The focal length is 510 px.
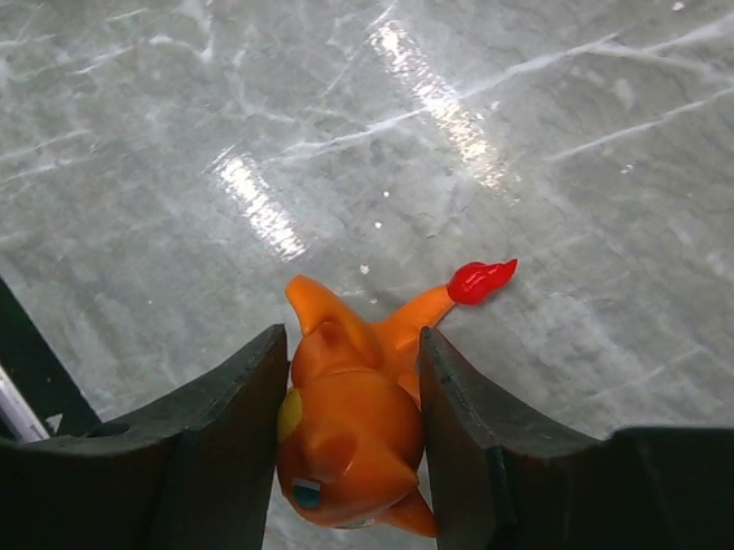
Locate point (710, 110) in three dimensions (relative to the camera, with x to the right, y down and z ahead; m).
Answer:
(0.105, -0.050, 0.153)

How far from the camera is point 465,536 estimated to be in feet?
0.25

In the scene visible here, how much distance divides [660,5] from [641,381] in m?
0.12

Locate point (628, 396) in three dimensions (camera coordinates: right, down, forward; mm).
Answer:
(84, 39, 161)

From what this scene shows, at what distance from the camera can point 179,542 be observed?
7.0 centimetres

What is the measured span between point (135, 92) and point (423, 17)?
0.11 metres

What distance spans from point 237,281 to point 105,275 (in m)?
0.05

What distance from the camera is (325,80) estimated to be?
0.17 metres

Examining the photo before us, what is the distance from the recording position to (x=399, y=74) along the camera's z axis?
16.8 centimetres

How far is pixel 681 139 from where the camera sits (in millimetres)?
155

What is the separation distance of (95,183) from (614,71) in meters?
0.18

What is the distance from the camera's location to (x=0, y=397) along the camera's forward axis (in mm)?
204

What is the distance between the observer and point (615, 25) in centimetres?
15.6

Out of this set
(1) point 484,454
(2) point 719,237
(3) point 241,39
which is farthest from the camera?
(3) point 241,39

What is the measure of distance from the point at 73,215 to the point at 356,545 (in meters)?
0.16

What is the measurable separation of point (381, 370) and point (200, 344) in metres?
0.08

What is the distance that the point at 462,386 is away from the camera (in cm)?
9.7

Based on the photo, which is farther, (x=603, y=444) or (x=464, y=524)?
(x=464, y=524)

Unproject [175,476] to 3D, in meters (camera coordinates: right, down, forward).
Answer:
(-0.026, 0.027, 0.068)

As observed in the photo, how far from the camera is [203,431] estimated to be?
7.8 centimetres

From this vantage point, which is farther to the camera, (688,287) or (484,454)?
(688,287)

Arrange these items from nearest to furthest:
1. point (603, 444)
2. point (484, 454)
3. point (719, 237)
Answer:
point (603, 444), point (484, 454), point (719, 237)

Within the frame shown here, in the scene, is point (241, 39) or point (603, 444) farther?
point (241, 39)
